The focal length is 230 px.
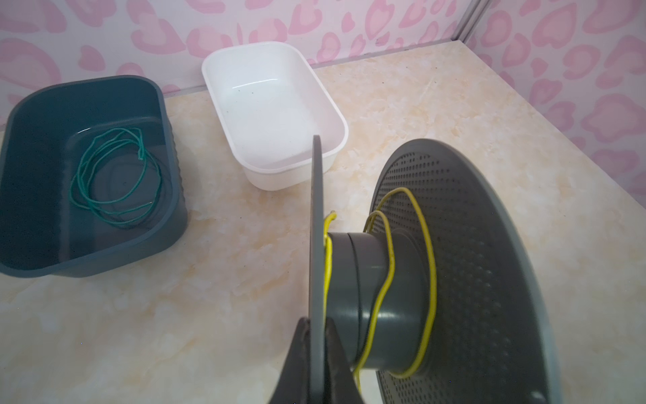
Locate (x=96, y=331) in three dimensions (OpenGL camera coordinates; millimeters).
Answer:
(-231, -128, -239)

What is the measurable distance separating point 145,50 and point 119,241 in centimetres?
28.6

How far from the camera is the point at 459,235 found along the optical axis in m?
0.094

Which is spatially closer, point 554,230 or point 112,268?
point 112,268

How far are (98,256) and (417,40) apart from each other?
74.8cm

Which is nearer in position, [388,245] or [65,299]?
[388,245]

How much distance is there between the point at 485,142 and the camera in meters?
0.439

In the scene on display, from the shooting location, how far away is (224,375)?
235mm

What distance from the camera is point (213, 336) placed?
0.249m

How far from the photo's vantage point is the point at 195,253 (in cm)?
28.6

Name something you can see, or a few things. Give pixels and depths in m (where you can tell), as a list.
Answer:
- white bin (336, 112): 0.334 m
- thin yellow cable (391, 271)
- dark blue bin (149, 110): 0.350 m

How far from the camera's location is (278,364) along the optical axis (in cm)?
24.5

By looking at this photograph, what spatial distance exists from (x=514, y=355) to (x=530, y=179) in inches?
19.06

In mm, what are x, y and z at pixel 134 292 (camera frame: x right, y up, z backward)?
(-206, -97, -259)

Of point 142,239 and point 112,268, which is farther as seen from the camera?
point 112,268

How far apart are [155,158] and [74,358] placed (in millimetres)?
236

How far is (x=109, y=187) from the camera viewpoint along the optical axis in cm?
30.9

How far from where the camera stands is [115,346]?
236 mm
